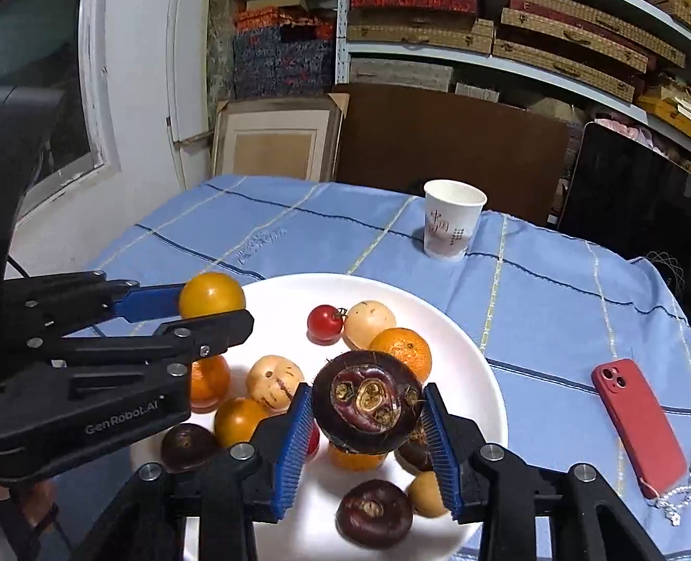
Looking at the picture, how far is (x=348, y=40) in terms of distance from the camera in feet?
3.213

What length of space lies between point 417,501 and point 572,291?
328 millimetres

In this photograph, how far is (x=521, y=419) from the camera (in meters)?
0.205

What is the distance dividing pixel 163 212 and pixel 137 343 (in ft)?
1.544

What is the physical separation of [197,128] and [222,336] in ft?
5.007

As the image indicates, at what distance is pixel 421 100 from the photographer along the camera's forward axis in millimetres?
999

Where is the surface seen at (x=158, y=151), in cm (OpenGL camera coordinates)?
(-82.3, 58.3, -115.5)

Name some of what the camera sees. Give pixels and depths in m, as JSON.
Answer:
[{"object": "yellow-orange fruit", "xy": [211, 294], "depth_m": 0.147}, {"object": "dark brown mangosteen", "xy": [367, 409], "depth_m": 0.103}]

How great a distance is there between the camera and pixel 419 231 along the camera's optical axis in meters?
0.422

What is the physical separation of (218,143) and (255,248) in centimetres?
122.1

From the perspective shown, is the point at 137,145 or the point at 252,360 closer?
the point at 252,360

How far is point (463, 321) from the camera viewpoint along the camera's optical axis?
29.5cm

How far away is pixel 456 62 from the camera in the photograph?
92.5 centimetres

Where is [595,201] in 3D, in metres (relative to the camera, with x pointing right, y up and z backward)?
(0.825, 0.292, -0.810)

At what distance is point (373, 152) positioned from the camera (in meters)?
1.147

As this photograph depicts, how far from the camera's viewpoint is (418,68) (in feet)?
3.203

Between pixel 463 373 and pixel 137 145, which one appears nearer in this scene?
pixel 463 373

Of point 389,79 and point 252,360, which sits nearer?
point 252,360
